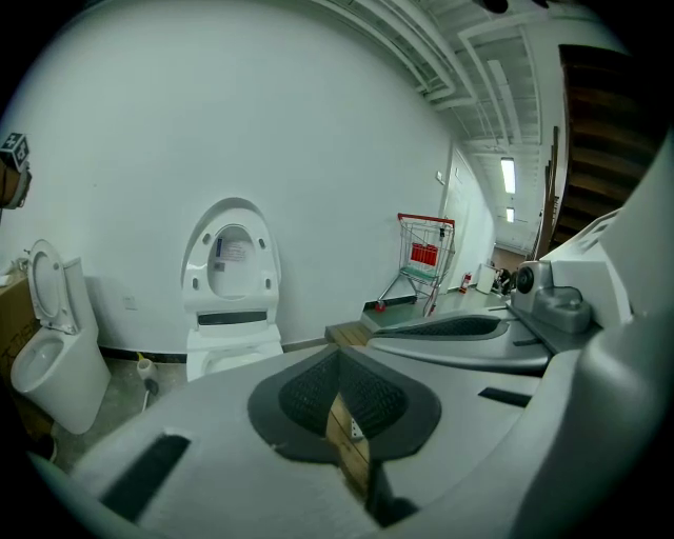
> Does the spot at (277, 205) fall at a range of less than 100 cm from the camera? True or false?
true
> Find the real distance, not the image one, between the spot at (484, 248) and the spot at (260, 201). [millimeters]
approximately 5186 mm
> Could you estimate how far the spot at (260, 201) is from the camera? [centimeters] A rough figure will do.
approximately 72 cm
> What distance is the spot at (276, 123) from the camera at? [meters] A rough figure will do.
approximately 0.63 m
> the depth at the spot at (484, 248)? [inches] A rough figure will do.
approximately 136 in
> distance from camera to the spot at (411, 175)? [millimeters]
approximately 1224 mm
